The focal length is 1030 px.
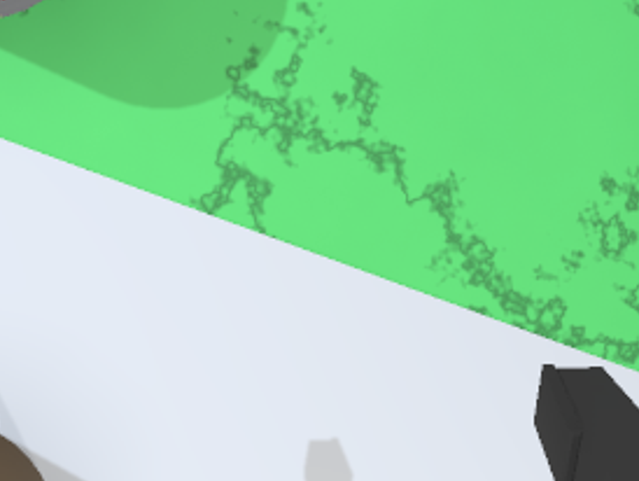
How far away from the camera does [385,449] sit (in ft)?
1.128

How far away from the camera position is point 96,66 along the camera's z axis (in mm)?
312

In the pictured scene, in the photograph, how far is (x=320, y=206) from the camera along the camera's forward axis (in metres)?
0.334

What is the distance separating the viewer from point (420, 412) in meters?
0.347

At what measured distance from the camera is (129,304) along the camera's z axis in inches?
12.50

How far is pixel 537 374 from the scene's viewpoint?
35.8 centimetres
